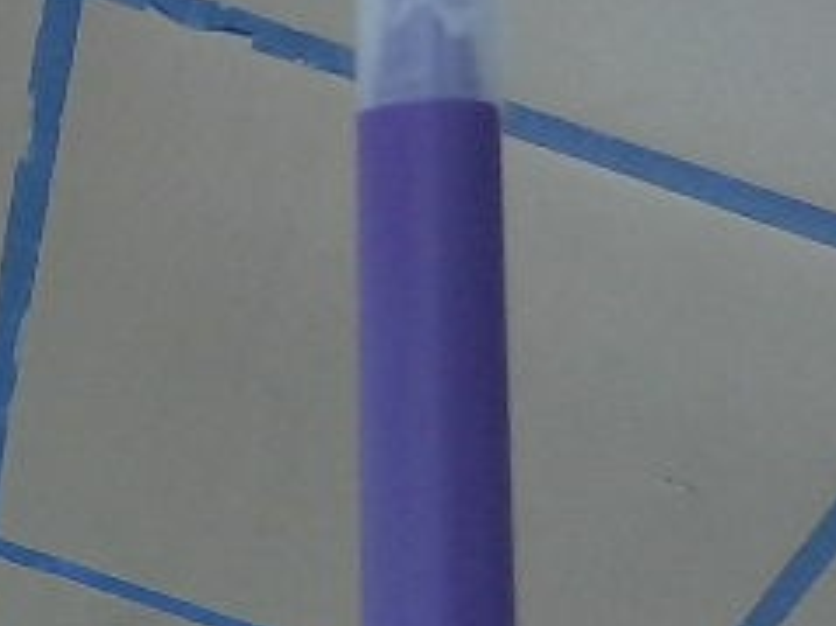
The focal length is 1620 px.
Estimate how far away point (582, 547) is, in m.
0.478
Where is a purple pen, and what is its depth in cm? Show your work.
Position in the image: (428, 134)
Opposite edges: (361, 406), (504, 403)
Size in pixels = sqrt((504 - 361)**2 + (406 - 403)**2) = 143 px
Physical size ~ 1.5 cm
Distance from the camera = focal length * physical size / size in pixels = 1620 * 1.5 / 143 = 17.0 cm
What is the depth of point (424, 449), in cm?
16.1
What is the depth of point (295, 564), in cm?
51.5
